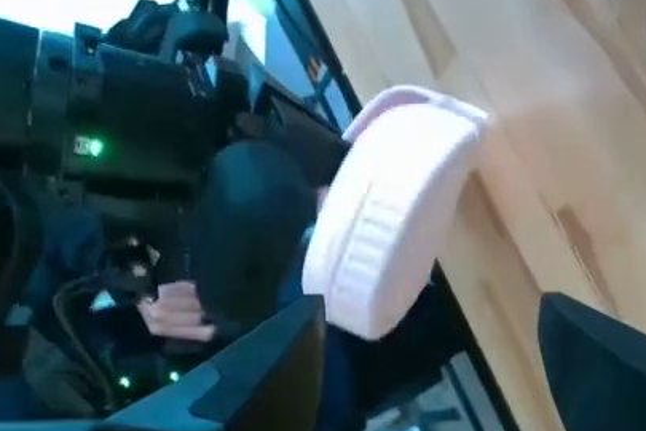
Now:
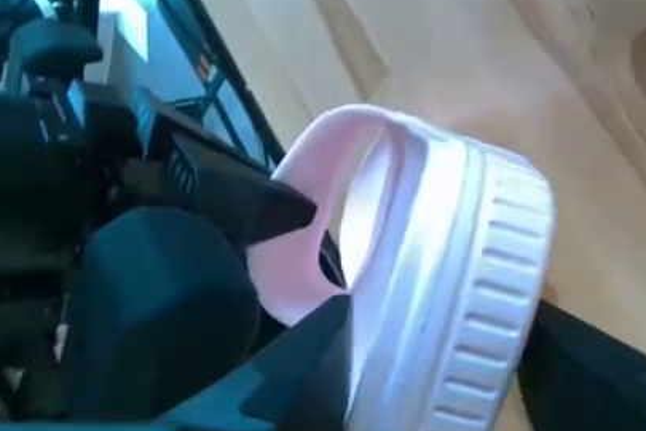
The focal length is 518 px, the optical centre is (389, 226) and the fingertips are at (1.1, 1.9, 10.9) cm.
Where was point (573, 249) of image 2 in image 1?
[604, 200]
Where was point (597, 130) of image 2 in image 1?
[623, 90]
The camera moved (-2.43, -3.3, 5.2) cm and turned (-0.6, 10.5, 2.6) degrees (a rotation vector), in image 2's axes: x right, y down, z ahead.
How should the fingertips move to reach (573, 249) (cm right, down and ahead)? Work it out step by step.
Same point in image 1: (604, 200)
Lens distortion: small
Without the rotation = (604, 200) rotated by (0.6, -10.5, -2.6) degrees = (498, 189)
Disparity in x = 498 − 573 = -75 px
Pixels from centre = 498 − 389 = 109 px
Depth = (focal length × move right − pixels from centre × move ahead) / disparity = (518 × (-2.43) − 109 × 5.2) / (-75) = (-1258.74 − 566.8) / (-75) = -1825.54 / (-75) = 24.3 cm
Right of the camera = (x − centre x) × depth / focal length = (573 − 389) × 24.3 / 518 = 8.6 cm
Down from the camera = (y − centre y) × depth / focal length = (249 − 226) × 24.3 / 518 = 1.1 cm
From the fingertips = (right, down, depth) − fingertips = (8.6, 1.1, 24.3) − (1.1, 1.9, 10.9) = (7.5, -0.8, 13.4) cm
Is that point where the fingertips would close? no
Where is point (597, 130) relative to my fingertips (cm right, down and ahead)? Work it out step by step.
Same point in image 1: (623, 90)
Lens distortion: small
Without the rotation = (623, 90) rotated by (0.6, -10.5, -2.6) degrees = (511, 85)
Disparity in x = 511 − 597 = -86 px
Pixels from centre = 511 − 389 = 122 px
Depth = (focal length × move right − pixels from centre × move ahead) / disparity = (518 × (-2.43) − 122 × 5.2) / (-86) = (-1258.74 − 634.4) / (-86) = -1893.14 / (-86) = 22.0 cm
Right of the camera = (x − centre x) × depth / focal length = (597 − 389) × 22.0 / 518 = 8.8 cm
Down from the camera = (y − centre y) × depth / focal length = (130 − 226) × 22.0 / 518 = -4.1 cm
From the fingertips = (right, down, depth) − fingertips = (8.8, -4.1, 22.0) − (1.1, 1.9, 10.9) = (7.7, -6.0, 11.1) cm
Is that point where the fingertips would close? no
